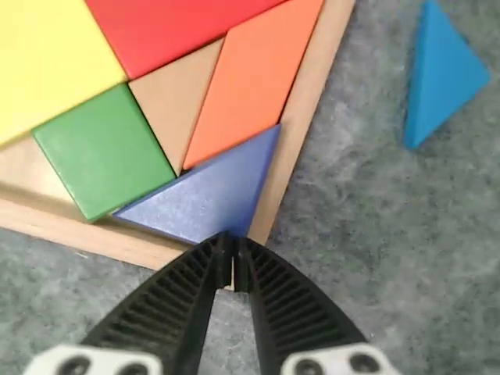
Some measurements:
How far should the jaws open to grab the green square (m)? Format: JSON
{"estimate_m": 0.036}
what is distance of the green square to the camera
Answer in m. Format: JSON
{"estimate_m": 0.120}
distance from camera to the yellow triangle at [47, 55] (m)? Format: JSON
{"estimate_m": 0.114}
